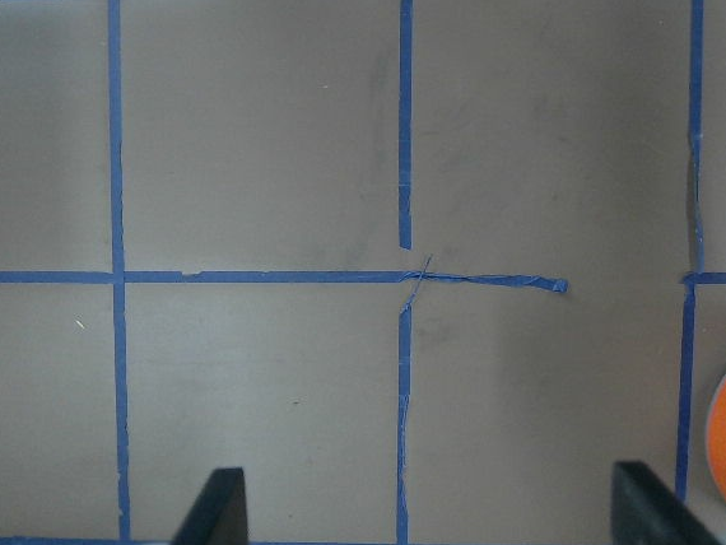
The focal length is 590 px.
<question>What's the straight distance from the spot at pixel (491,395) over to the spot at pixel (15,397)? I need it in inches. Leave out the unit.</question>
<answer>16.3</answer>
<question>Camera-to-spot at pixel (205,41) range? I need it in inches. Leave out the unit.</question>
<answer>19.3</answer>
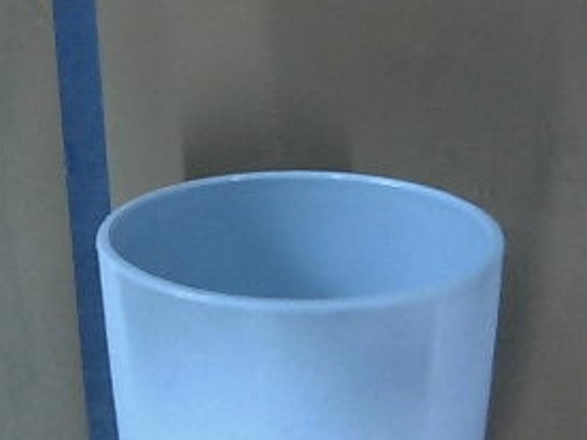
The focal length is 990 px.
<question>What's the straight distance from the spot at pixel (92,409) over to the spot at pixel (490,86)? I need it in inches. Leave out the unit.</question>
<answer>4.9</answer>
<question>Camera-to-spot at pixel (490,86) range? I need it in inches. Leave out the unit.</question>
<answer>9.2</answer>
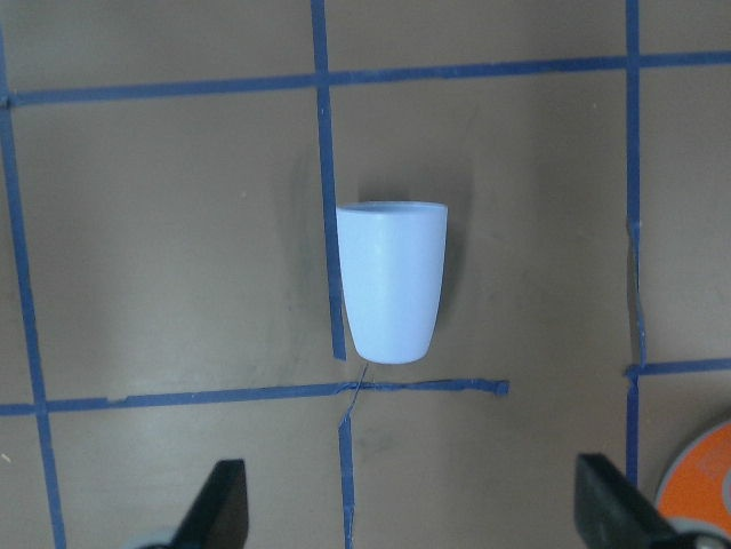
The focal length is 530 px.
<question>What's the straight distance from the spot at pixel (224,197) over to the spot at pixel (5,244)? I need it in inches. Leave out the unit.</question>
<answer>6.9</answer>
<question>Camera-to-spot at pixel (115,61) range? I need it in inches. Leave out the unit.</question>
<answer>15.5</answer>
